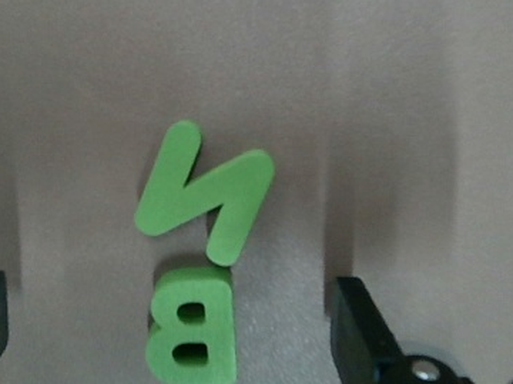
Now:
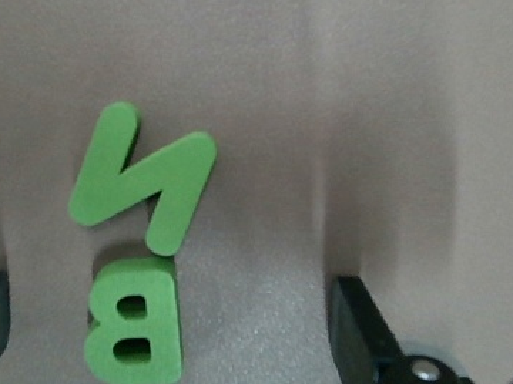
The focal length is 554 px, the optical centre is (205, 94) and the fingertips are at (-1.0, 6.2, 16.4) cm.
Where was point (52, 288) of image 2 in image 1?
[113, 291]
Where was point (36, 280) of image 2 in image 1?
[96, 283]
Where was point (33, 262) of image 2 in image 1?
[91, 265]
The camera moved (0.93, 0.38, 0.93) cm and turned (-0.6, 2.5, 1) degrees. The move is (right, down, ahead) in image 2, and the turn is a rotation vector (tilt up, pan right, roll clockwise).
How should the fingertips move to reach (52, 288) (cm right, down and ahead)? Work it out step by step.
In image 1: (113, 291)
Lens distortion: small
Corrected for the turn = (113, 291) rotated by (0.6, -2.5, -1) degrees = (92, 288)
Shift in x = 92 − 52 = 40 px
Pixels from centre = 92 − 205 = -113 px
Depth = (focal length × move right − pixels from centre × move ahead) / shift = (554 × 0.93 − (-113) × 0.93) / 40 = (515.22 − (-105.09)) / 40 = 620.31 / 40 = 15.5 cm
Right of the camera = (x − centre x) × depth / focal length = (52 − 205) × 15.5 / 554 = -4.3 cm
Down from the camera = (y − centre y) × depth / focal length = (288 − 94) × 15.5 / 554 = 5.4 cm
From the fingertips = (right, down, depth) − fingertips = (-4.3, 5.4, 15.5) − (-1.0, 6.2, 16.4) = (-3.3, -0.8, -0.9) cm
Would closing now pinch that exact spot? maybe
